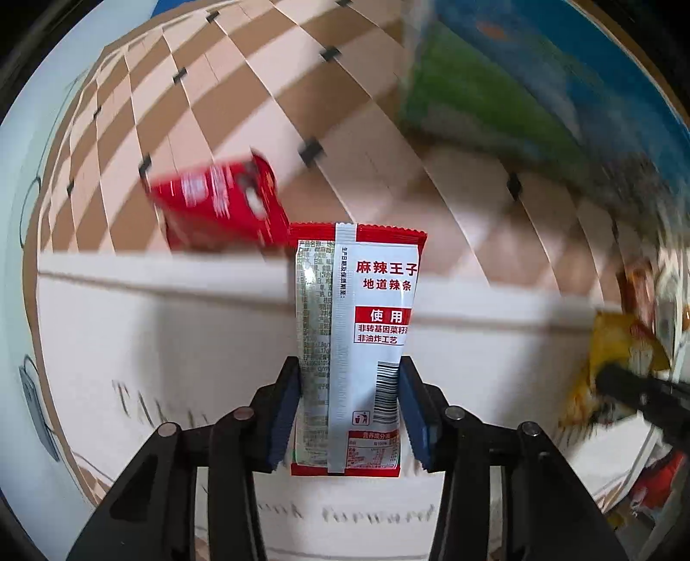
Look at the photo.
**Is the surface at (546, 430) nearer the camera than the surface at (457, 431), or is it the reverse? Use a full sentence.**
Of the surface at (546, 430) and the surface at (457, 431), the one in front from the camera's view is the surface at (457, 431).

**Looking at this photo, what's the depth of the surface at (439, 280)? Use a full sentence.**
The distance from the camera to the surface at (439, 280) is 119 mm.

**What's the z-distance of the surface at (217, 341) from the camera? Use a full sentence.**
The surface at (217, 341) lies at roughly 121 mm from the camera.

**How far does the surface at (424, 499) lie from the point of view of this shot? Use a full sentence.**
The surface at (424, 499) lies at roughly 125 mm from the camera.

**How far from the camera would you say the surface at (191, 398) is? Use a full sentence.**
The estimated depth of the surface at (191, 398) from the camera is 123 mm.

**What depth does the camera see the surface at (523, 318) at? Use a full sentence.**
The surface at (523, 318) sits 119 mm from the camera.

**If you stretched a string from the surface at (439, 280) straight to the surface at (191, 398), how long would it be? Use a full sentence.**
The estimated distance from the surface at (191, 398) to the surface at (439, 280) is 147 mm.

